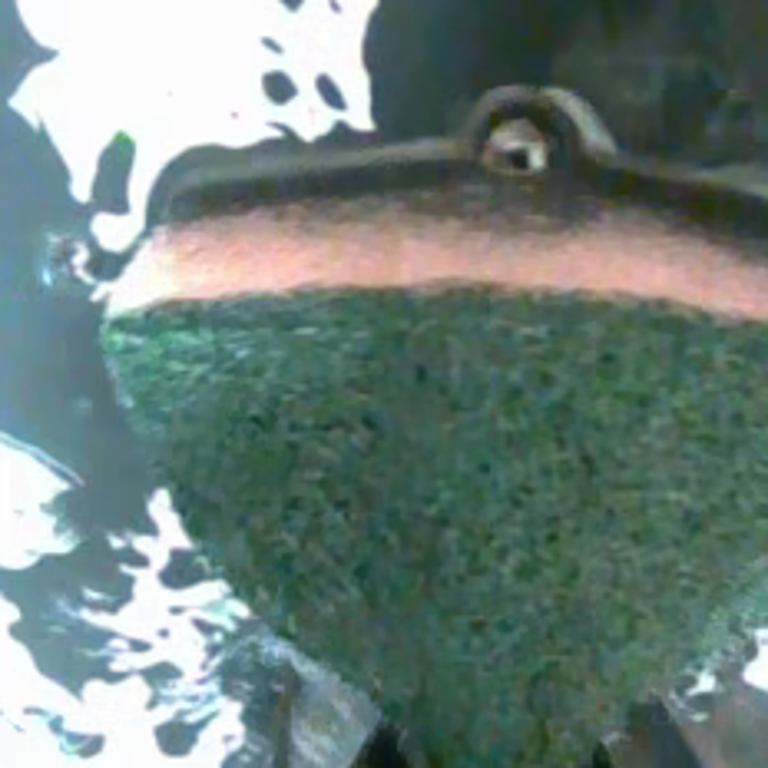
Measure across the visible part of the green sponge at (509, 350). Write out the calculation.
Actual span ≈ 4.9 cm
Edges: (324, 146), (758, 625)
Apparent span = √((758 − 324)² + (625 − 146)²) = 646 px
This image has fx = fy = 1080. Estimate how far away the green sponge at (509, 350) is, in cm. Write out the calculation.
Depth = focal length × actual span ÷ apparent span = 1080 × 4.9 ÷ 646 = 8.2 cm
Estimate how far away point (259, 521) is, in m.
0.08
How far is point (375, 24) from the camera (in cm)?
7.9
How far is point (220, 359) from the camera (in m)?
0.08
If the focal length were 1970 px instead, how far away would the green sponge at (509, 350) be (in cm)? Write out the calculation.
Depth = focal length × actual span ÷ apparent span = 1970 × 4.9 ÷ 646 = 14.9 cm
